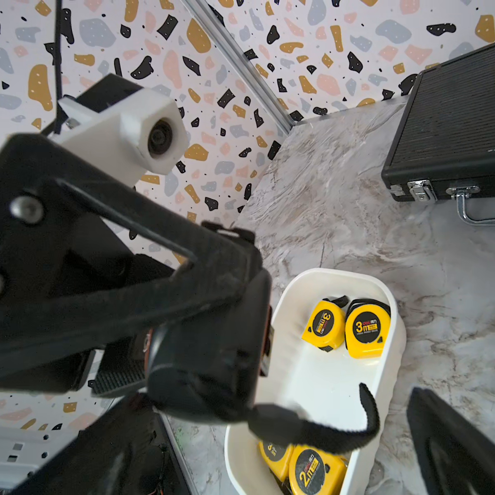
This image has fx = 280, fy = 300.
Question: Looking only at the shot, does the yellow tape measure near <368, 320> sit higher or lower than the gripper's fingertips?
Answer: Higher.

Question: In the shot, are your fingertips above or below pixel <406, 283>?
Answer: Below.

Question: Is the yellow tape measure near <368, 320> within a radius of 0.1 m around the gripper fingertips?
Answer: No.

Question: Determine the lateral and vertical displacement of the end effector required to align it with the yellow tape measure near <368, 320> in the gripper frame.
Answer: Right by 0.100 m, down by 0.131 m.

